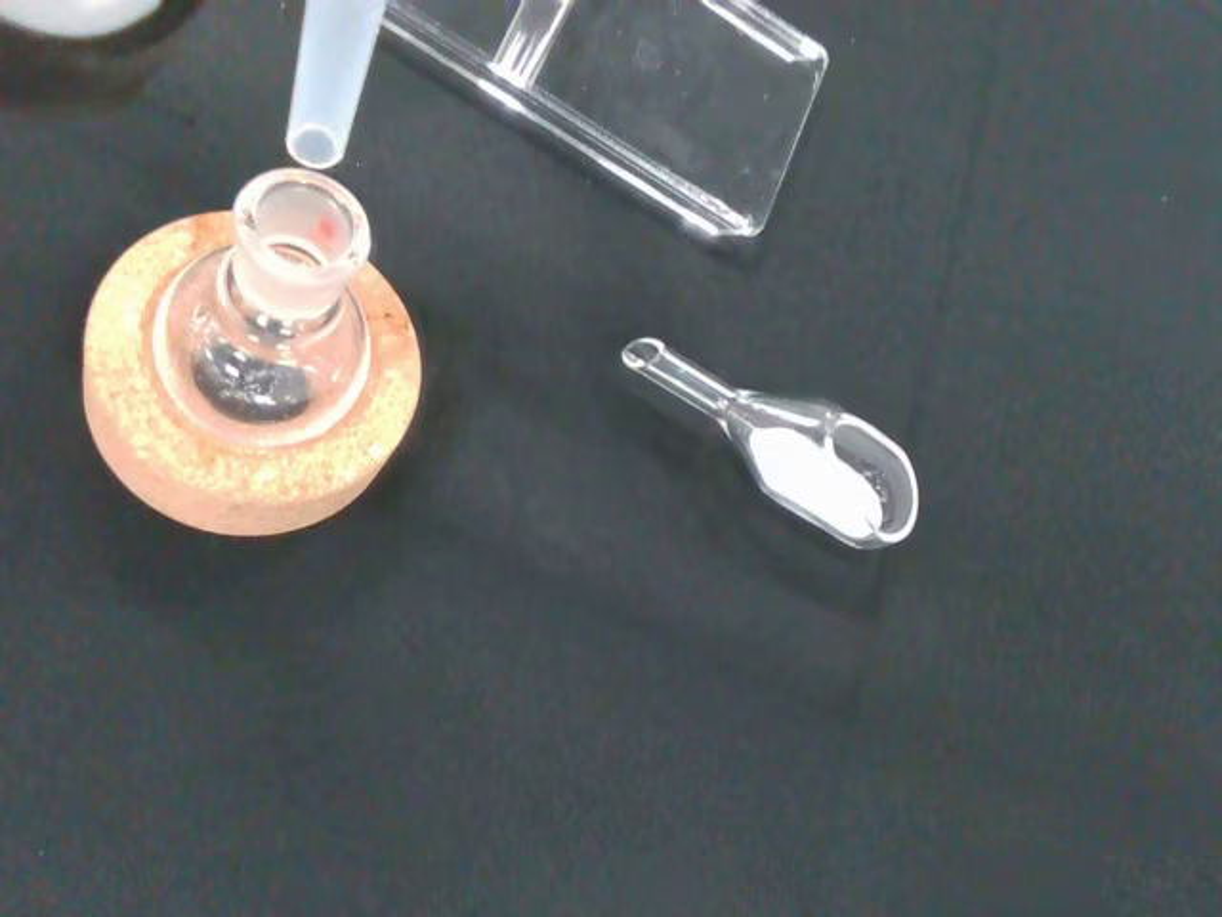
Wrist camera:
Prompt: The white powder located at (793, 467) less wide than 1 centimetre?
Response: nope

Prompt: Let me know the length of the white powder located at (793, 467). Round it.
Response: 5 centimetres

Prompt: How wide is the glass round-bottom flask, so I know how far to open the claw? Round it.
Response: 5 centimetres

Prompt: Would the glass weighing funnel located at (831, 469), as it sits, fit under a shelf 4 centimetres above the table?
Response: yep

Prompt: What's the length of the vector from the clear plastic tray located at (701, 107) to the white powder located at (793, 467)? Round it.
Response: 14 centimetres

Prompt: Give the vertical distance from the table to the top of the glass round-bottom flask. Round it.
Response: 9 centimetres

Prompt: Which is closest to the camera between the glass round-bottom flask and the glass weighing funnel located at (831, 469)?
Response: the glass round-bottom flask

